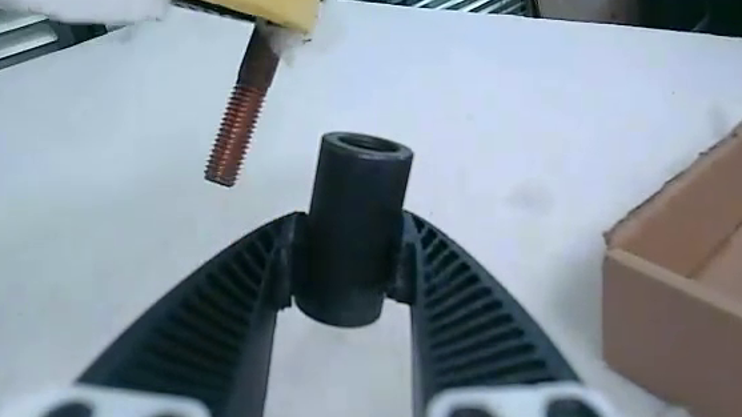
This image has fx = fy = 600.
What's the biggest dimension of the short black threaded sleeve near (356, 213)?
3.9 cm
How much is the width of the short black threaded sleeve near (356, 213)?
2.1 cm
